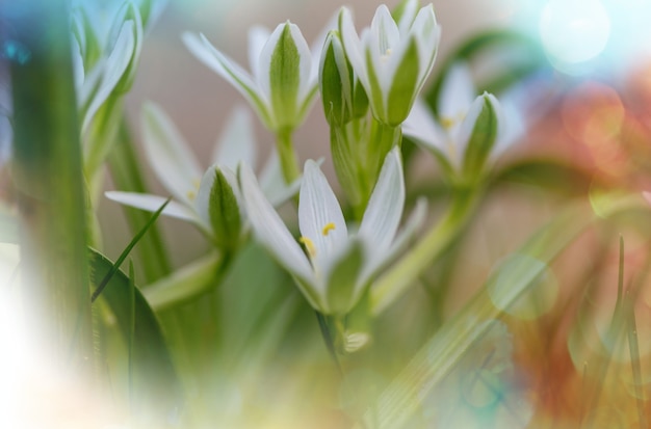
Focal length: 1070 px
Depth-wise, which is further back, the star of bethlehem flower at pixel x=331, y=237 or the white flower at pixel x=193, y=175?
Farther: the white flower
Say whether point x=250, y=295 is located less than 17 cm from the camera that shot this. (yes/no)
No.
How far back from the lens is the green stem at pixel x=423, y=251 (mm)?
I'd estimate 191 mm.
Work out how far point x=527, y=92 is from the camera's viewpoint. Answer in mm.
Somewhere near 263 mm.
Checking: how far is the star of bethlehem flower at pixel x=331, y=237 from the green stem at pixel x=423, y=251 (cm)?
Approximately 4.2 cm.
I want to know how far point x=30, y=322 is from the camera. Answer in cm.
Maybe 13.2 cm.
